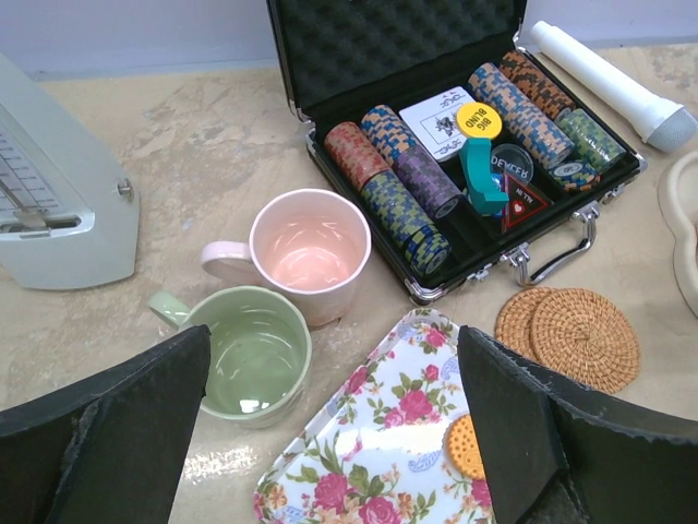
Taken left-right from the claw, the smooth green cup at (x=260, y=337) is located 3 in left.
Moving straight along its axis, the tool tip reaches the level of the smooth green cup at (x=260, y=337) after 4 in.
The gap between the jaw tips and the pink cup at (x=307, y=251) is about 10 in.
